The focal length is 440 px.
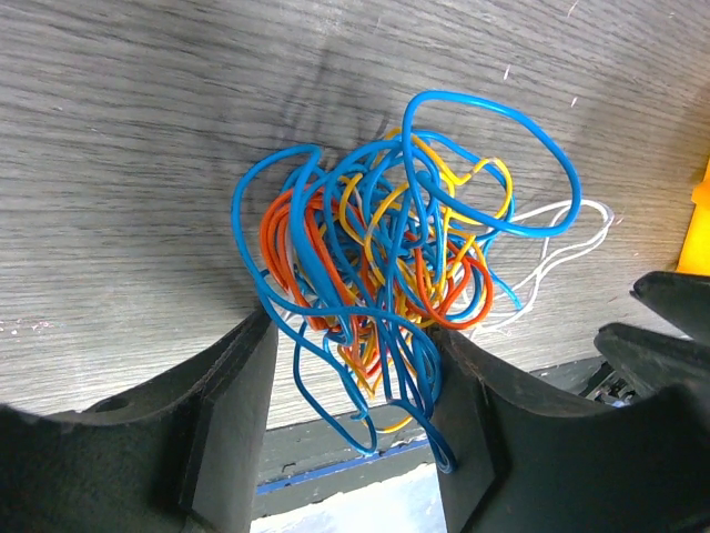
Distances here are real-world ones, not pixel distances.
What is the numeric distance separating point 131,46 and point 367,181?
0.059 metres

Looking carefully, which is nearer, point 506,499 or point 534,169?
point 506,499

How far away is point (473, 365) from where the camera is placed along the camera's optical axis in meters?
0.096

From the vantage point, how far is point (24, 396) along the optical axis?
129 millimetres

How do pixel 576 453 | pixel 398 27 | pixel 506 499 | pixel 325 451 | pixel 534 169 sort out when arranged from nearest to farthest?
pixel 576 453, pixel 506 499, pixel 398 27, pixel 534 169, pixel 325 451

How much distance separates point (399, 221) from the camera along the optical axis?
115 mm

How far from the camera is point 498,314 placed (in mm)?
223

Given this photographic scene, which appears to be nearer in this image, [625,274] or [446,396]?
[446,396]

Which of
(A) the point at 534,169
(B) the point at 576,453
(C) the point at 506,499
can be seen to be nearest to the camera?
(B) the point at 576,453

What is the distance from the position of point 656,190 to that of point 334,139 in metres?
0.175

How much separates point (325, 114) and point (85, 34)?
0.169 ft

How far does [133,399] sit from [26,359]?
0.069 metres

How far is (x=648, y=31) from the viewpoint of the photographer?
0.442 feet

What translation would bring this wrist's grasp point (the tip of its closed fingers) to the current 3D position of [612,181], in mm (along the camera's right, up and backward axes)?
(113, 55, -35)

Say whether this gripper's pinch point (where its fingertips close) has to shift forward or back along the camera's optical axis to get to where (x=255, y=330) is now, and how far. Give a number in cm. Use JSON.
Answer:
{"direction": "back", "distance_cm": 2.4}

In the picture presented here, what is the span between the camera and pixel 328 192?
0.109 meters

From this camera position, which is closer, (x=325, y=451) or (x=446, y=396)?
(x=446, y=396)

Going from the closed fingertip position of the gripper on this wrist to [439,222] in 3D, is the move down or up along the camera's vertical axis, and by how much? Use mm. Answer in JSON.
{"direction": "up", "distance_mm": 31}

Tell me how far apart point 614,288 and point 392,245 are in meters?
0.213

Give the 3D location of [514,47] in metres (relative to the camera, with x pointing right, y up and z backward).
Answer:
(0.043, 0.060, -0.118)

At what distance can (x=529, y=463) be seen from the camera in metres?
0.059

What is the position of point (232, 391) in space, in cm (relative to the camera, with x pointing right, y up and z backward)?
(-2.7, -2.7, -9.5)

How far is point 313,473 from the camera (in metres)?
0.260

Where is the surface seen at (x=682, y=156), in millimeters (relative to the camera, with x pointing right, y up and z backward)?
(147, 51, -194)

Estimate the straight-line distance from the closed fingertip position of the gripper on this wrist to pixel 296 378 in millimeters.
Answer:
34

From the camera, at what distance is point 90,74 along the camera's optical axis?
0.082 meters
